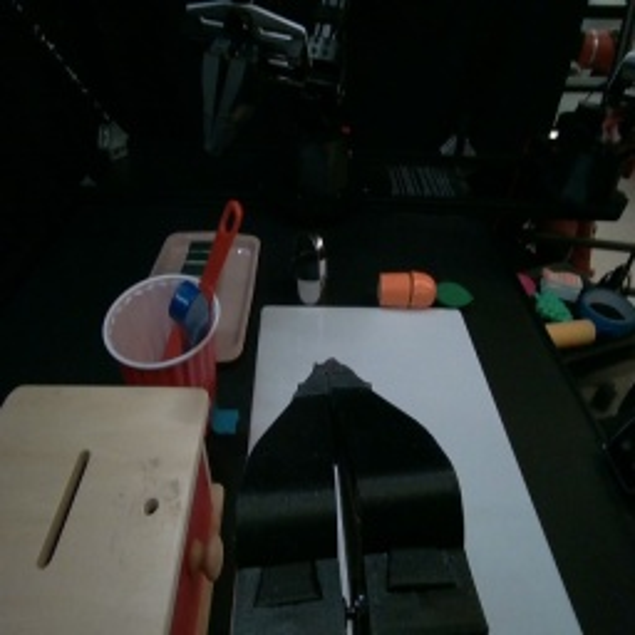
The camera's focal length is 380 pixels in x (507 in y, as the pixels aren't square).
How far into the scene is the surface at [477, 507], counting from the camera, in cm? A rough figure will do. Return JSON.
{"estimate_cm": 7}
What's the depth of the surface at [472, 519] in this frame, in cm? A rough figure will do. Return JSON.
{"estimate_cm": 7}
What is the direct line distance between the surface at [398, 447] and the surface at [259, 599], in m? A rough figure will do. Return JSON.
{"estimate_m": 0.04}
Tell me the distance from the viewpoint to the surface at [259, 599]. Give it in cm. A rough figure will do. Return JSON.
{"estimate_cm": 7}
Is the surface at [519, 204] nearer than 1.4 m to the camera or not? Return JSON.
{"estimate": true}
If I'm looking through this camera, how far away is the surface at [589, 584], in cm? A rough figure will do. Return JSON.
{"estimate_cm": 30}
